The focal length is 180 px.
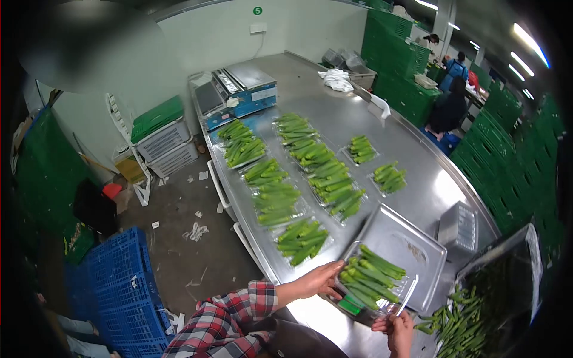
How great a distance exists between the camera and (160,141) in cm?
135.4

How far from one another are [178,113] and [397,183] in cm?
185.6

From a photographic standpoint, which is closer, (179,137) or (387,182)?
(387,182)

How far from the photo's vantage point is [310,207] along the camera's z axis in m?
0.634

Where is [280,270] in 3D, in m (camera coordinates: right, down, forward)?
(-0.030, 0.280, 0.516)

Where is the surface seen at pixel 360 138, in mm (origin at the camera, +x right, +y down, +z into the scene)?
(331, -192, 807)

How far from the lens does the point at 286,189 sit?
59.9 centimetres

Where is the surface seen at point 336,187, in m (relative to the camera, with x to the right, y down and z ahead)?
(0.160, 0.026, 0.619)

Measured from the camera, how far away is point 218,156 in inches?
30.31

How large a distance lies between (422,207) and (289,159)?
63.6cm

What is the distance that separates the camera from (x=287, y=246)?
1.768ft

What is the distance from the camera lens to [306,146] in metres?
0.743

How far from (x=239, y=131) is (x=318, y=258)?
65.8cm

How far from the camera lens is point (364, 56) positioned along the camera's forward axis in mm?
1822

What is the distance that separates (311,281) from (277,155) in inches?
23.66

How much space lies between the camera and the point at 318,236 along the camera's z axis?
0.560 m

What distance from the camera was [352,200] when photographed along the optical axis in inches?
24.43

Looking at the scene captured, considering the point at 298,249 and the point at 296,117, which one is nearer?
the point at 298,249

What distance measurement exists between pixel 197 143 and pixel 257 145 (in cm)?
141.0

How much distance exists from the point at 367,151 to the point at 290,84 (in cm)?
96.7

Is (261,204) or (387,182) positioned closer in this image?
(261,204)

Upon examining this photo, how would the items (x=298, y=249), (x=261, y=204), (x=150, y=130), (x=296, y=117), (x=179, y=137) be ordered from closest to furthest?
(x=298, y=249)
(x=261, y=204)
(x=296, y=117)
(x=150, y=130)
(x=179, y=137)

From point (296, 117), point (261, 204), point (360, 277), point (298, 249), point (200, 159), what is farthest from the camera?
point (200, 159)
